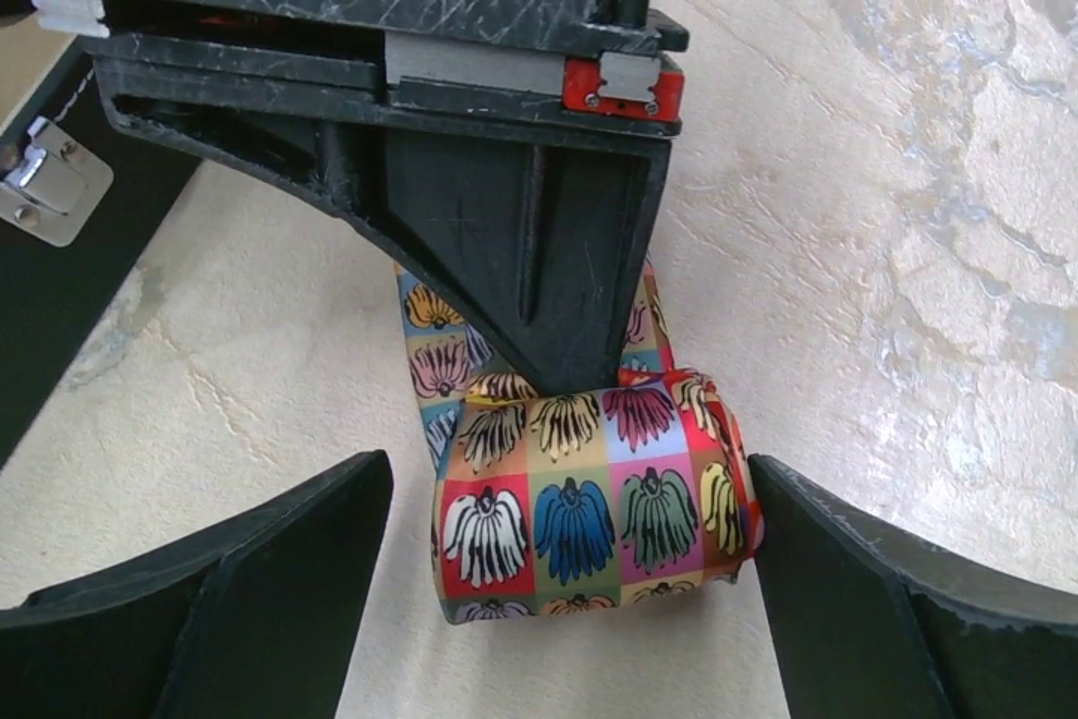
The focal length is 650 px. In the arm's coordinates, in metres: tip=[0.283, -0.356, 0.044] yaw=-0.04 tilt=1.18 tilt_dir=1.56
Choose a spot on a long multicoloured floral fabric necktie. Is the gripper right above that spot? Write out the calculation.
Long multicoloured floral fabric necktie: at (599, 510)
Where the gripper would land: (564, 468)
Offset right in the picture ≈ 0.008 m
Offset up in the picture ≈ -0.011 m
Picture right, in the arm's axes = (cos(yaw), sin(yaw)) = (cos(-0.04), sin(-0.04)) = (0.999, -0.040)
Picture up, in the arm's axes = (-sin(yaw), cos(yaw)) = (0.040, 0.999)
Move = offset right × picture right + offset up × picture up = 0.008 × (0.999, -0.040) + (-0.011) × (0.040, 0.999) = (0.008, -0.011) m
Goal = tip + move = (0.283, -0.356) + (0.008, -0.011) = (0.291, -0.367) m
Length of the move = √(0.008² + (-0.011)²) = 0.014 m
Lined up (within 0.02 m)? 0.014 < 0.02, so yes
